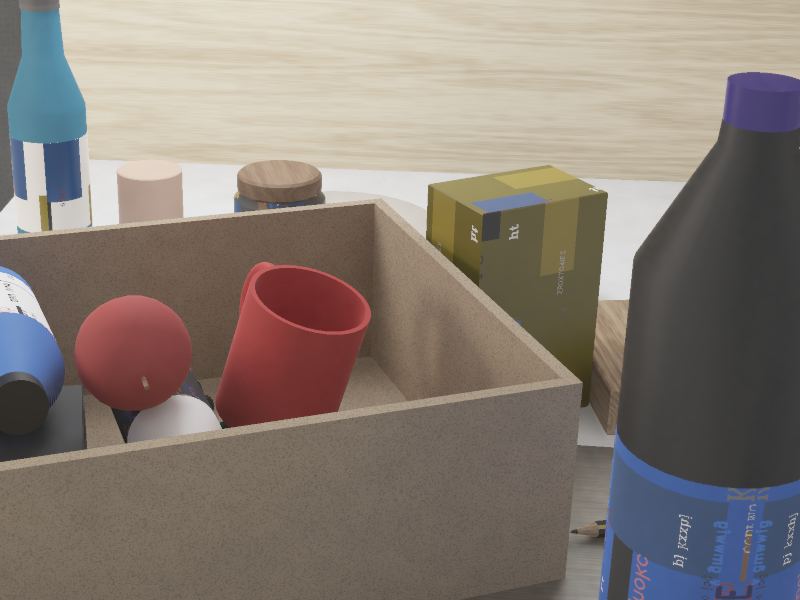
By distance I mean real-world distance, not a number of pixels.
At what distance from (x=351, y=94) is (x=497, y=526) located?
2.415 feet

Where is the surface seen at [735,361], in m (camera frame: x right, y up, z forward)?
(0.130, -0.024, 0.554)

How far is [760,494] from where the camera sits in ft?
1.89

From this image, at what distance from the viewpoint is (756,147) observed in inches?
21.62

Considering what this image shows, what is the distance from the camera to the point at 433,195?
915 mm

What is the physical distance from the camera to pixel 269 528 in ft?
2.30

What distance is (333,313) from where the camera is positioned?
2.869 ft

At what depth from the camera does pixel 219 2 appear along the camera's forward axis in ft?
4.51

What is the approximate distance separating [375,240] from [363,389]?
10.4 cm

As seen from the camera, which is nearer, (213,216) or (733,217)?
(733,217)

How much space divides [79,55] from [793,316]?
39.50 inches

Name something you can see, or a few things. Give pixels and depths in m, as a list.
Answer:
- mug [287, 352]: 0.813 m
- cylinder [149, 191]: 1.203 m

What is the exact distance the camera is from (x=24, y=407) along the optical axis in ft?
2.39

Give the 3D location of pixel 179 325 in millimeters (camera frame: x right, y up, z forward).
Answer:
(-118, -14, 766)

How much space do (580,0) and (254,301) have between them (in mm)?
669

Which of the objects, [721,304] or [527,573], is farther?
[527,573]

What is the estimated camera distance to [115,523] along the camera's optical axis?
67.0 centimetres

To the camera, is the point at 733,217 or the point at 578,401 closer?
the point at 733,217
